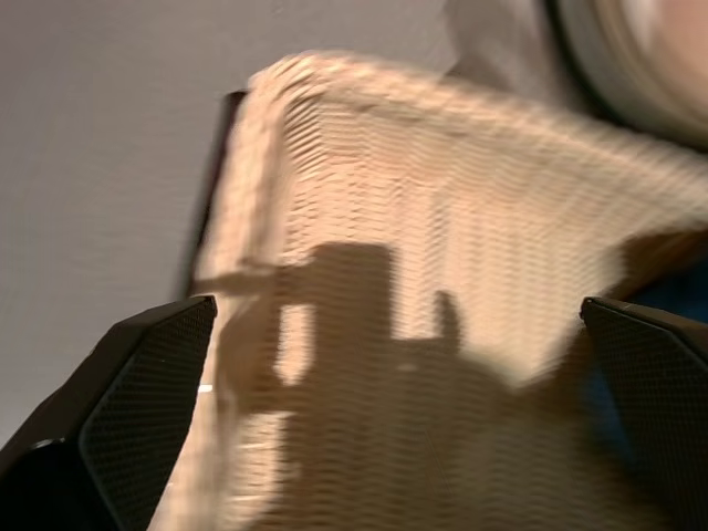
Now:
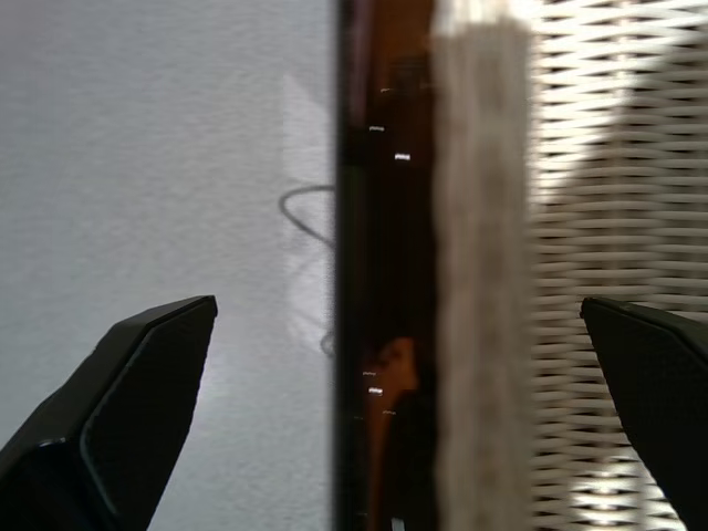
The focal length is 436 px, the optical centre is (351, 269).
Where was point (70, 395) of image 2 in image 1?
on the gripper
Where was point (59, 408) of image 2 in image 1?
on the gripper
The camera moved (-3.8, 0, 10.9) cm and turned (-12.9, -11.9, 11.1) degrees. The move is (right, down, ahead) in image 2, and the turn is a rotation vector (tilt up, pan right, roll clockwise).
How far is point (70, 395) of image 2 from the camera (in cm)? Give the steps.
In image 1: it moves with the camera, so can't triangulate
Depth by eye ≈ 6.6 cm
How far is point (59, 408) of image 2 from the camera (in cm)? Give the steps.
In image 1: it moves with the camera, so can't triangulate
Depth by eye ≈ 6.3 cm
